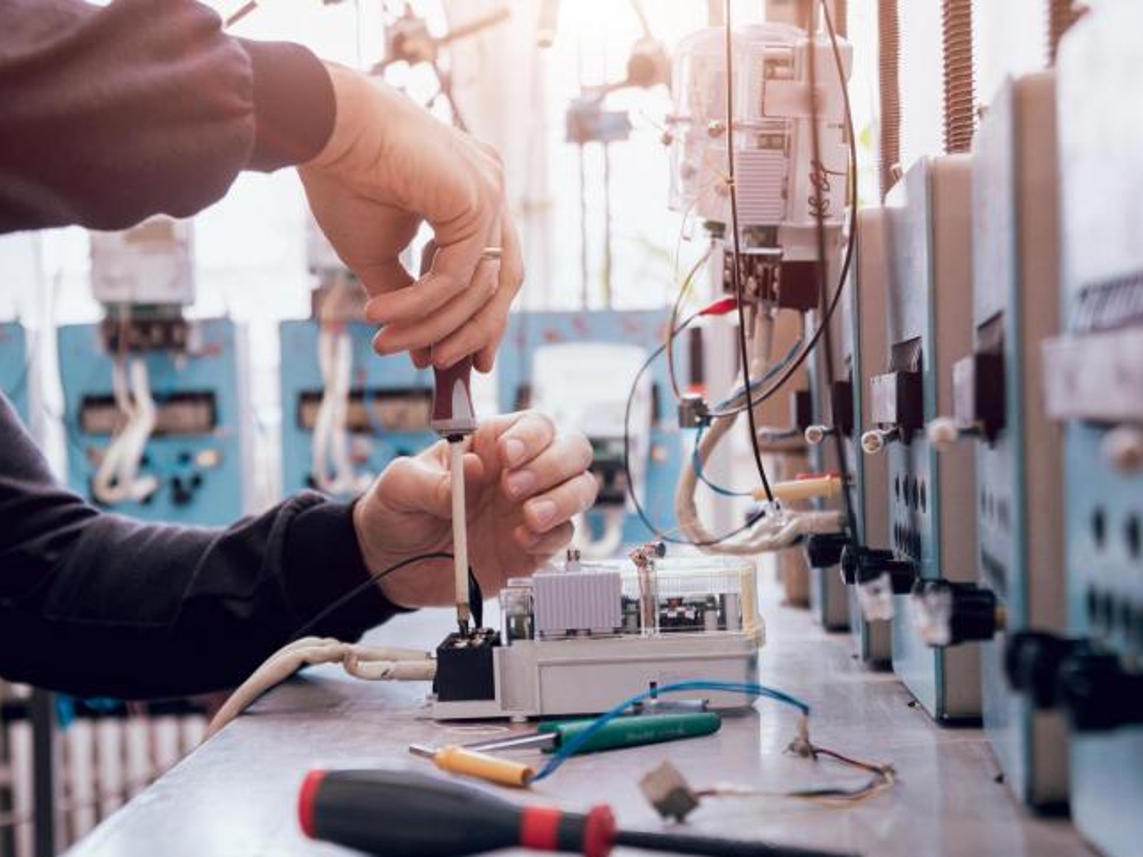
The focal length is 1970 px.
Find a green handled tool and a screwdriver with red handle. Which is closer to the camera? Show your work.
Green handled tool: at (609, 733), depth ≈ 90.1 cm
Screwdriver with red handle: at (495, 824), depth ≈ 73.8 cm
Depths: 73.8 < 90.1
Closer: screwdriver with red handle
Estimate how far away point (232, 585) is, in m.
1.19
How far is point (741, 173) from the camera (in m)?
1.25
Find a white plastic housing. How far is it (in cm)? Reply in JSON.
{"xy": [624, 647], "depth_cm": 97.0}
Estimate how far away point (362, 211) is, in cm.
111.4
